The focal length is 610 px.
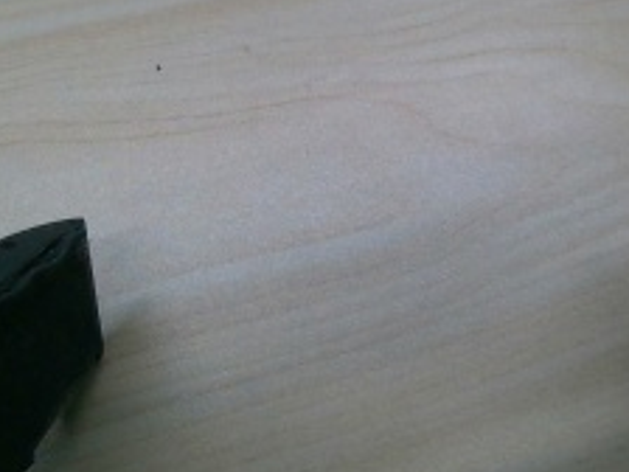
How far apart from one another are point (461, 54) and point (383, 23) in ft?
0.06

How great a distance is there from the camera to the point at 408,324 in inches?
3.84

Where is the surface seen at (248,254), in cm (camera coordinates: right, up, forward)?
(-1.1, -0.3, 10.4)

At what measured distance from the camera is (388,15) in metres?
0.12

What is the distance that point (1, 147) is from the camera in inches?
4.55

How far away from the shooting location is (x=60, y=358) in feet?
0.26

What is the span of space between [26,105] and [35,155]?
0.040 ft

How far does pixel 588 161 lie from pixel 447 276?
0.115 ft

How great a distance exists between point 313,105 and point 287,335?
0.04 m

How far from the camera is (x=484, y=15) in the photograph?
0.406ft

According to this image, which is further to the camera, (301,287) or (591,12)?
(591,12)

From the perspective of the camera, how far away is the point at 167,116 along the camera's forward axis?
0.382ft

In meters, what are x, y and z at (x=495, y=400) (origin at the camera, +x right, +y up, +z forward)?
(0.027, -0.025, 0.092)

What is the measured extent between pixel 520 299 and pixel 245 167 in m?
0.05

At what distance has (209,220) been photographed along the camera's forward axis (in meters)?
0.11

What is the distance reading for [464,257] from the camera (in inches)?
4.01

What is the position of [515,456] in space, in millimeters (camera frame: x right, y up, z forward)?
(29, -32, 89)

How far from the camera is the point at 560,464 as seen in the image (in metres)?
0.09

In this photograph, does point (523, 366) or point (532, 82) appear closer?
point (523, 366)

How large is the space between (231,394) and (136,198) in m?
0.04
